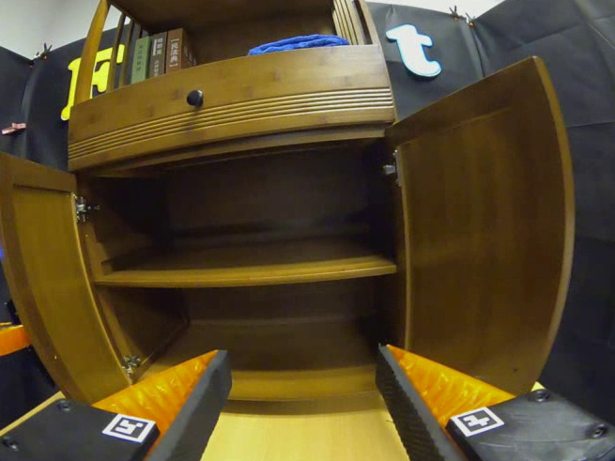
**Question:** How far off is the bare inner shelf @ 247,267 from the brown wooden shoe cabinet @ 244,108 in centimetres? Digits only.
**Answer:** 29.1

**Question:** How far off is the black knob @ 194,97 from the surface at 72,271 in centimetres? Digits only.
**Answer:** 36.3

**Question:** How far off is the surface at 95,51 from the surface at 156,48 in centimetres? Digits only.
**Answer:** 21.7

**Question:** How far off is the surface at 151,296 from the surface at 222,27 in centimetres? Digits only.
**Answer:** 87.2

